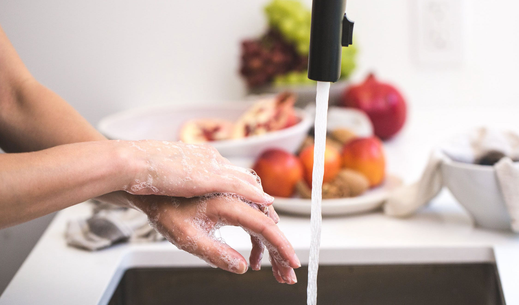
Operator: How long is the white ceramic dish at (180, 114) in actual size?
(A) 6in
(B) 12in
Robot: (B)
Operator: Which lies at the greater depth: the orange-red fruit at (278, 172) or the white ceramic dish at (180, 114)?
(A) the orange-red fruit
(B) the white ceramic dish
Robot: (B)
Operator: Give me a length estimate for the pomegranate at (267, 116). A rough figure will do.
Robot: 4in
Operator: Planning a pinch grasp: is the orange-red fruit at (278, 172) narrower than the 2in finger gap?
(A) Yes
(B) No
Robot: (B)
